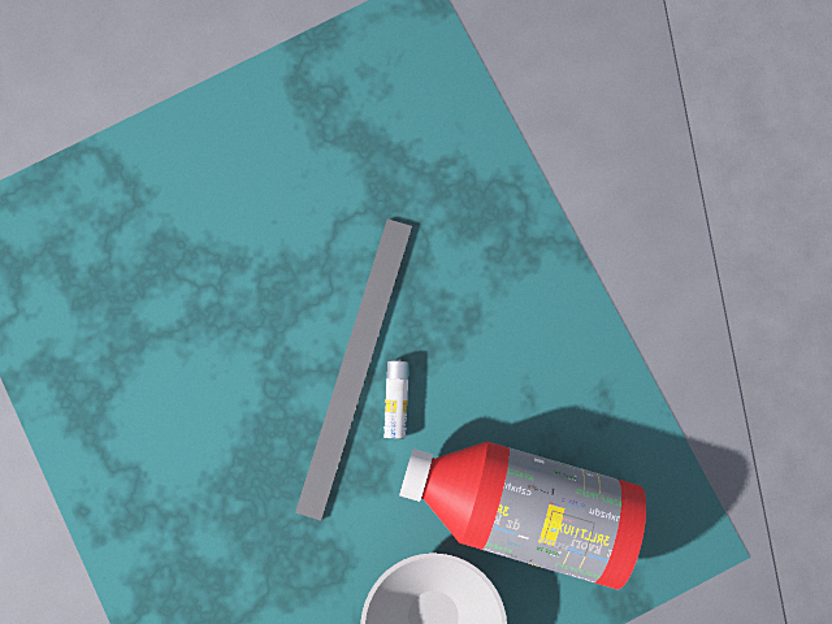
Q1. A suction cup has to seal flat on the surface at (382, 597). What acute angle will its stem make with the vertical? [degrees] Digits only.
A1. 49

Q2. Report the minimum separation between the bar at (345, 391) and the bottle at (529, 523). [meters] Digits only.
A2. 0.046

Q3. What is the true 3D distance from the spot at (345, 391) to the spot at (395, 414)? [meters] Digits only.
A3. 0.038

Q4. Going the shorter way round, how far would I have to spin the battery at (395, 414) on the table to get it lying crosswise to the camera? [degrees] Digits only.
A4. 87

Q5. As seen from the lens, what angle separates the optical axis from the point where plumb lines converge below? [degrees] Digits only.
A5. 6

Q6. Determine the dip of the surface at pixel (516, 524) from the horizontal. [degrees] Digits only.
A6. 16

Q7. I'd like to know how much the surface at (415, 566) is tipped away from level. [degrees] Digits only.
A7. 48

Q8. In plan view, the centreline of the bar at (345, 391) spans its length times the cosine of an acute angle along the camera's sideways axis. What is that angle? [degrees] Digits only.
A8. 73

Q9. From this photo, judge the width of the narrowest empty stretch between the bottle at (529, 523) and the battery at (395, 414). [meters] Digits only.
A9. 0.015

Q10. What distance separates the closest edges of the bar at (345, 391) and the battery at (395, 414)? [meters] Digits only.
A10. 0.011

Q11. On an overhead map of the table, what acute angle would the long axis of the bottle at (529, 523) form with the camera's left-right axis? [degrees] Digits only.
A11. 16

